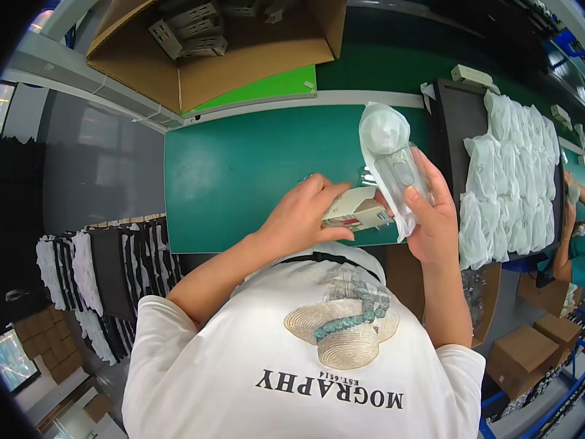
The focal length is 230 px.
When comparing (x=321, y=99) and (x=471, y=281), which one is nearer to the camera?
(x=321, y=99)

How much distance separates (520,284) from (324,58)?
1994 mm

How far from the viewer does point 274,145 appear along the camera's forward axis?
0.517 meters

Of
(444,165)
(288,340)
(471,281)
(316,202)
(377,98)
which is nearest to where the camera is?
(288,340)

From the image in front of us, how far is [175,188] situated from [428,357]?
0.633m

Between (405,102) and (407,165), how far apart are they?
38.8 cm

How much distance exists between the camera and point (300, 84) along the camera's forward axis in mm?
464

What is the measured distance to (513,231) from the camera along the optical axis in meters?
0.331

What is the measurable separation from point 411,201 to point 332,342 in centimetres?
15.9

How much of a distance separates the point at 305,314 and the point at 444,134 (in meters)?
0.425

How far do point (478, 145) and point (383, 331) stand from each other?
0.405 meters

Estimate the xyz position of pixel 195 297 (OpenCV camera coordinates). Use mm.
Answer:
(-134, 104, 273)

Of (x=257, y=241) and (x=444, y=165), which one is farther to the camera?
(x=444, y=165)

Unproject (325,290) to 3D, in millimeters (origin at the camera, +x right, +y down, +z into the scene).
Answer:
(35, 77, 235)

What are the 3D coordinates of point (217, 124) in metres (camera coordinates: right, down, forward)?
(-0.201, -0.246, 0.529)

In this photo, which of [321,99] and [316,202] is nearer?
[316,202]

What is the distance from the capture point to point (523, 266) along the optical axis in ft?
2.400

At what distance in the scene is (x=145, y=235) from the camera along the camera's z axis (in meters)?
0.927

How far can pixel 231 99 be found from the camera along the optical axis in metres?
0.483

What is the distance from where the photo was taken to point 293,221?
0.896 feet

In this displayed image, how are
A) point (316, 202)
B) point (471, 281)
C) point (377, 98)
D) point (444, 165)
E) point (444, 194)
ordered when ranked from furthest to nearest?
point (471, 281)
point (377, 98)
point (444, 165)
point (316, 202)
point (444, 194)

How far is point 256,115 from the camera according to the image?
515 mm

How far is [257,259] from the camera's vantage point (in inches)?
11.10
